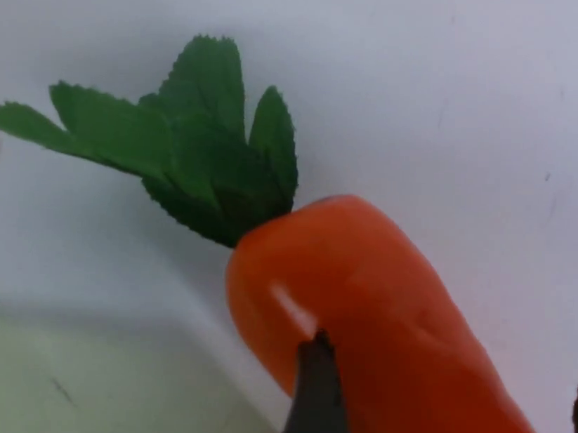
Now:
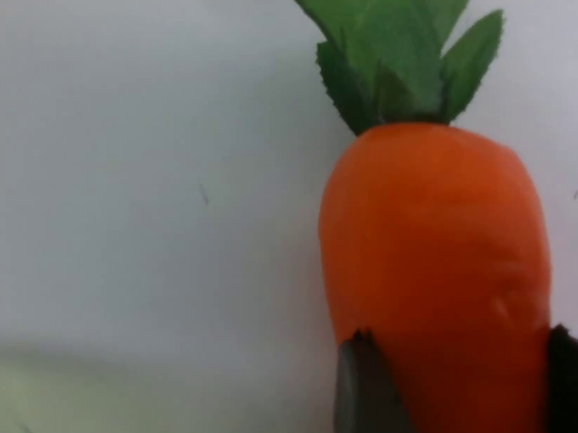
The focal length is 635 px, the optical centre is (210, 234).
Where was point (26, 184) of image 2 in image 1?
[52, 164]
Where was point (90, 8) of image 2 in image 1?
[110, 3]
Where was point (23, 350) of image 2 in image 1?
[51, 313]
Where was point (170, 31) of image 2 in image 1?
[183, 25]
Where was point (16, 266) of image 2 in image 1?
[44, 238]
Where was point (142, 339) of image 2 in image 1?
[158, 304]
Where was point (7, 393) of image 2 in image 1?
[37, 350]
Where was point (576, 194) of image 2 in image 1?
[550, 177]
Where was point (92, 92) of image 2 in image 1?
[111, 81]
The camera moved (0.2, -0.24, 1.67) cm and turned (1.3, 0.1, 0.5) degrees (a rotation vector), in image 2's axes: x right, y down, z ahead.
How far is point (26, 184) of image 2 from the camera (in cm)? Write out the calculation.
Match in image 1: (52, 164)
Lens distortion: small
Corrected for the turn = (52, 164) rotated by (-1.3, -0.1, -0.5) degrees = (51, 180)
Parallax in x = 51 − 26 = 25 px
Pixels from centre = 51 − 210 = -159 px
Depth = (focal length × move right − pixels from centre × move ahead) ÷ parallax = (635 × 0.2 − (-159) × 1.67) ÷ 25 = (127 − (-265.53)) ÷ 25 = 392.53 ÷ 25 = 15.7 cm
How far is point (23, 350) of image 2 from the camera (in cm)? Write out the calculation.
Match in image 1: (51, 313)
Lens distortion: small
Corrected for the turn = (51, 313) rotated by (-1.3, -0.1, -0.5) degrees = (50, 329)
Parallax in x = 50 − 23 = 27 px
Pixels from centre = 50 − 210 = -160 px
Depth = (focal length × move right − pixels from centre × move ahead) ÷ parallax = (635 × 0.2 − (-160) × 1.67) ÷ 27 = (127 − (-267.2)) ÷ 27 = 394.2 ÷ 27 = 14.6 cm
